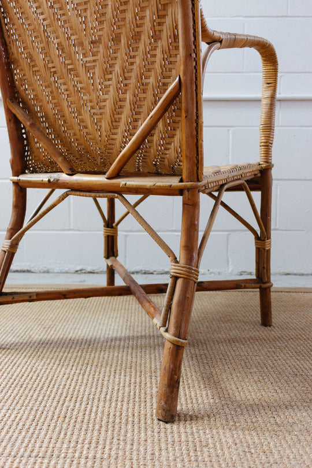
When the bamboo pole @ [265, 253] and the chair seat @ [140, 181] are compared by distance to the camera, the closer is the chair seat.
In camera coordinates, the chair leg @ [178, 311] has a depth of 4.0 feet.
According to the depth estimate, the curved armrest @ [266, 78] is 5.3 feet from the camera.
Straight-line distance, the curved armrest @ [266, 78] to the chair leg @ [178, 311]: 2.2 feet.
